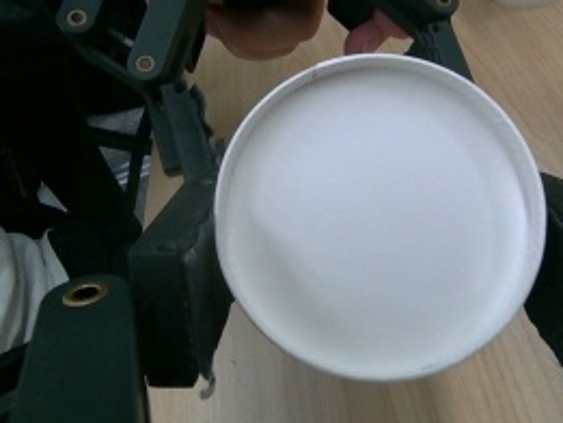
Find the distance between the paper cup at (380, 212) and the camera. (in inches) 3.2 in
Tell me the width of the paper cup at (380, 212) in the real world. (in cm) 5.5 cm
